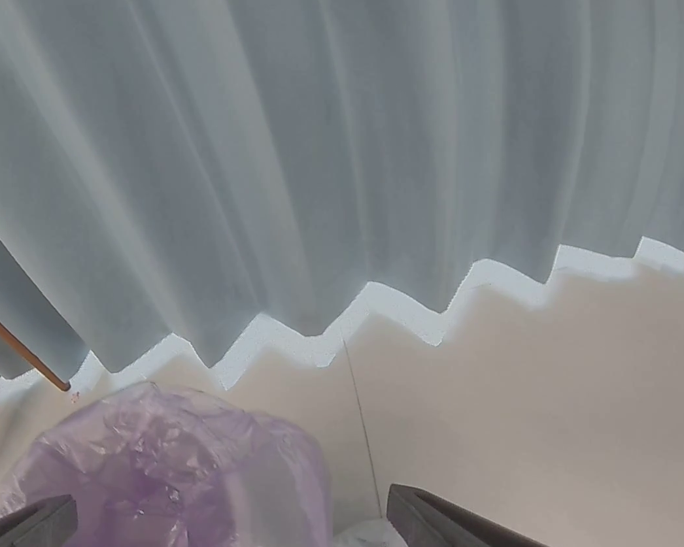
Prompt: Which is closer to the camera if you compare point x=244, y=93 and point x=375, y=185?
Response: Of the two, point x=244, y=93 and point x=375, y=185, the one nearest the camera is point x=244, y=93.

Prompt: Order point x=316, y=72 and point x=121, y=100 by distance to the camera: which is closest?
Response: Of the two, point x=316, y=72 and point x=121, y=100, the one nearest the camera is point x=121, y=100.

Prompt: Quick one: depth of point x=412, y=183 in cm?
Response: Point x=412, y=183 has a depth from the camera of 44.9 centimetres.

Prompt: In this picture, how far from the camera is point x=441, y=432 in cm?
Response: The image puts point x=441, y=432 at a depth of 41.8 centimetres.

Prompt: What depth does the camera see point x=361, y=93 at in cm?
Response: The z-distance from the camera to point x=361, y=93 is 41.8 centimetres.

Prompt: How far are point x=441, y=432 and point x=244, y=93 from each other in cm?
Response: The Euclidean distance from point x=441, y=432 to point x=244, y=93 measures 45.3 centimetres.

